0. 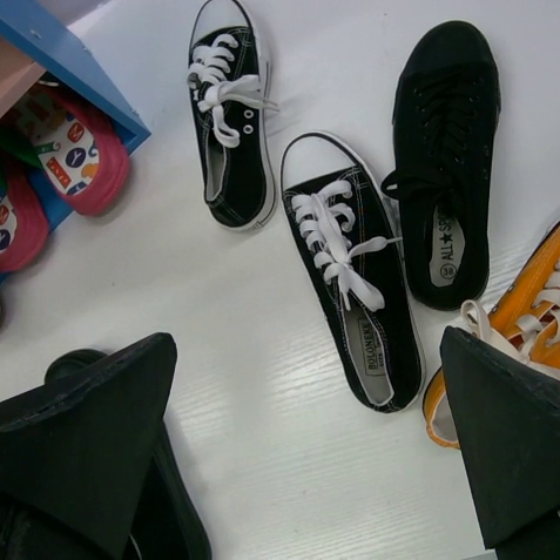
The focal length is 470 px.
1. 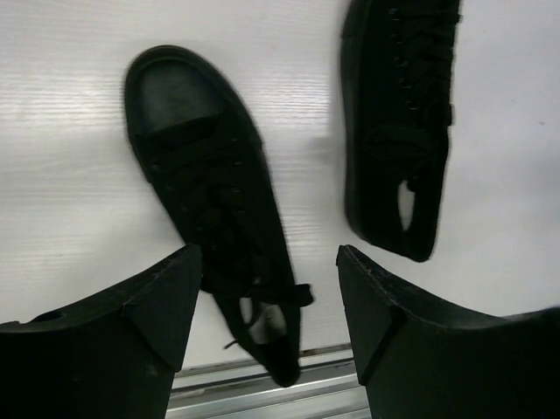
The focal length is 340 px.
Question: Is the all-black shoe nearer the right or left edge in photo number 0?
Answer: right

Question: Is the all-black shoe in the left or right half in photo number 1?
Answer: left

